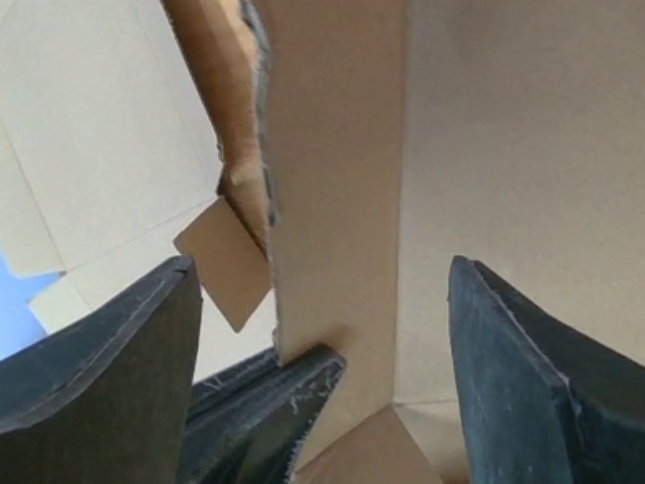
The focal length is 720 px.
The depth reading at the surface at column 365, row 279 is 19.7 cm.
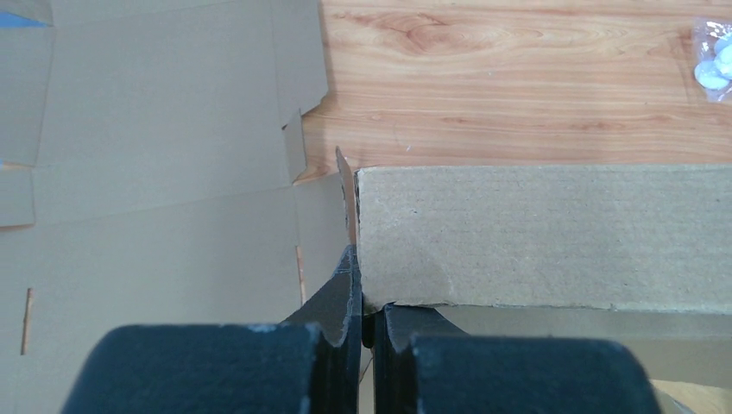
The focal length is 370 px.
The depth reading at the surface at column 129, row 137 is 38.6 cm.
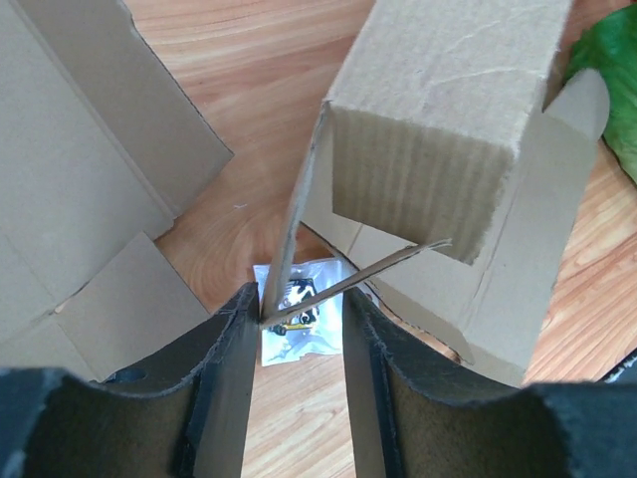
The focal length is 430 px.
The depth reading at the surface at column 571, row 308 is 29.6 cm.
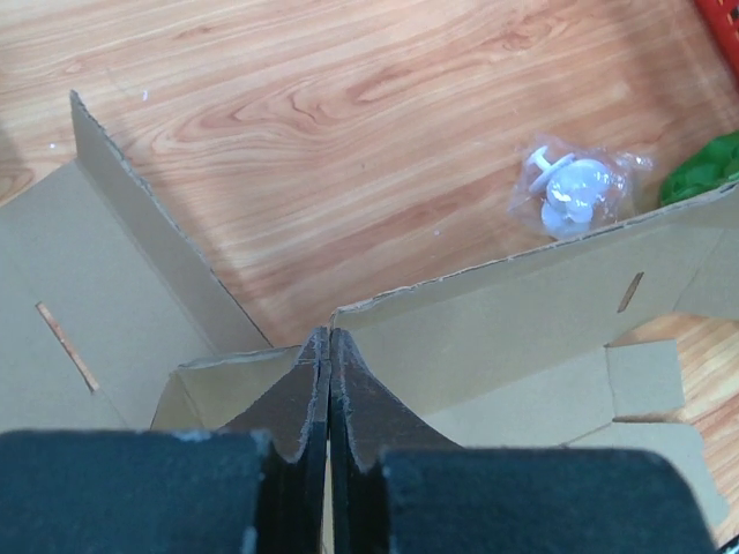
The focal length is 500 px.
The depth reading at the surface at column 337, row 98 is 33.8 cm.
